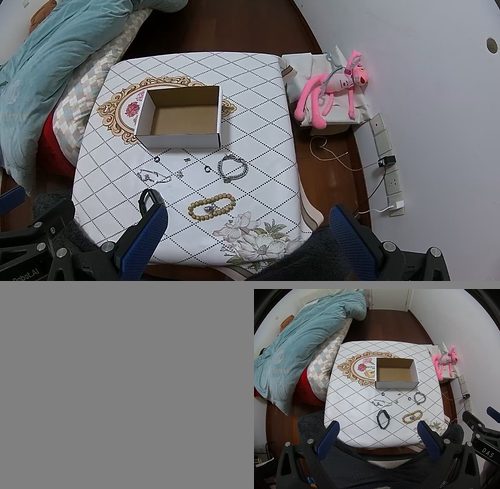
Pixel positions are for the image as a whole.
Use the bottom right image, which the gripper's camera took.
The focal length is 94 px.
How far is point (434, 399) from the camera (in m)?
0.398
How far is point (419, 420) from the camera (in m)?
0.368
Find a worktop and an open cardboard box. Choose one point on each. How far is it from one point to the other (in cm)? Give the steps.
Worktop: pixel (352, 396), depth ≈ 40.1 cm
Open cardboard box: pixel (396, 372), depth ≈ 44.0 cm
Gap across the image ≈ 22.8 cm
Depth gap = 44.0 - 40.1 = 3.9 cm
Total distance = √(gap across the image² + depth gap²) = √(22.8² + 3.9²) = 23.1 cm
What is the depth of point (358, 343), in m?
0.513
